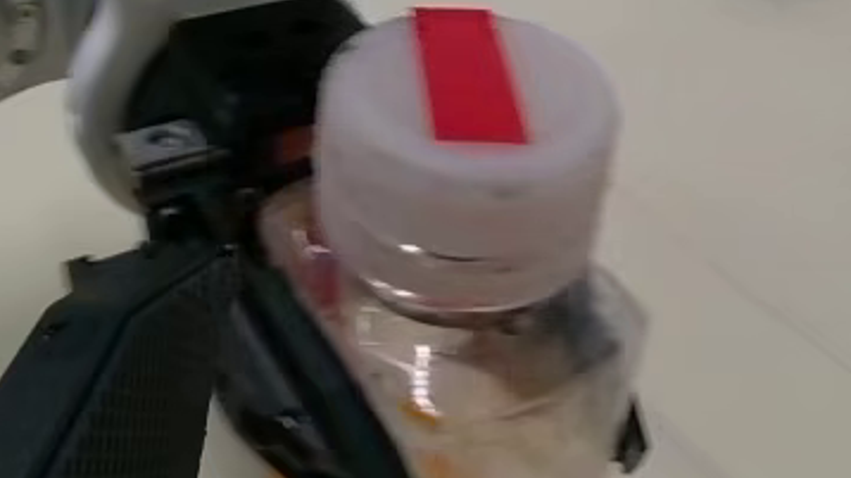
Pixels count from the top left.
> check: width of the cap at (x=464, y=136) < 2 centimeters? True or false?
False
